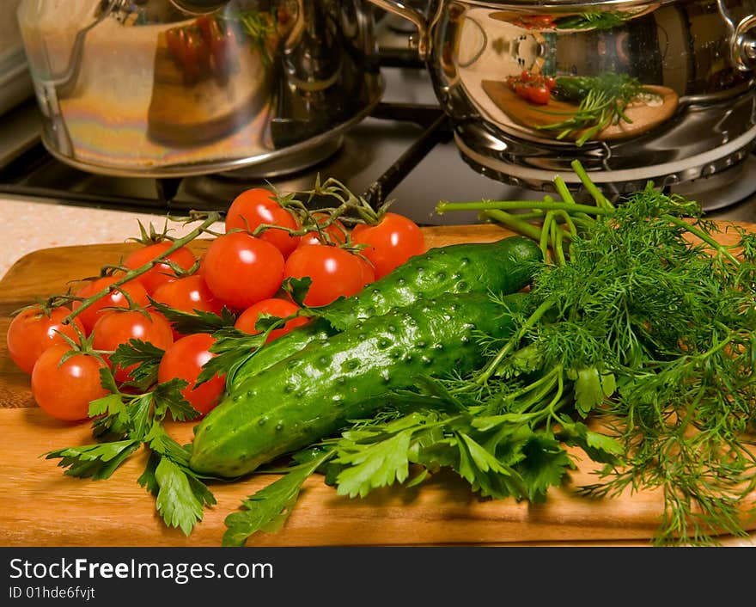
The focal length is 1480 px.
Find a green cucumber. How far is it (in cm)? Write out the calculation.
Position in the image: (346, 378)
Endpoints: (192, 456), (524, 293)
Span in pixels = √((524 − 192)² + (456 − 293)²) = 370 px
Actual span ≈ 13.5 cm
Distance = focal length × actual span ÷ span in pixels = 1480 × 13.5 ÷ 370 = 54.0 cm
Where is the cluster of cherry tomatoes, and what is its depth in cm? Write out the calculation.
Position in the image: (203, 288)
Endpoints: (21, 367), (409, 219)
Span in pixels = √((409 − 21)² + (367 − 219)²) = 415 px
Actual span ≈ 16.6 cm
Distance = focal length × actual span ÷ span in pixels = 1480 × 16.6 ÷ 415 = 59.2 cm
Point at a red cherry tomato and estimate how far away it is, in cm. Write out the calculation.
Position in the image: (191, 370)
Endpoints: (179, 340), (209, 410)
Span in pixels = √((209 − 179)² + (410 − 340)²) = 76 px
Actual span ≈ 2.9 cm
Distance = focal length × actual span ÷ span in pixels = 1480 × 2.9 ÷ 76 = 56.5 cm
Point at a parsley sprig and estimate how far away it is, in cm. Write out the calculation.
Position in the image: (139, 432)
Endpoints: (112, 357), (185, 534)
Span in pixels = √((185 − 112)² + (534 − 357)²) = 191 px
Actual span ≈ 7.0 cm
Distance = focal length × actual span ÷ span in pixels = 1480 × 7.0 ÷ 191 = 54.2 cm
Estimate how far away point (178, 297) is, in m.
0.596
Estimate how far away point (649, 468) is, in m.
0.524
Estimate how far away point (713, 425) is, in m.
0.533
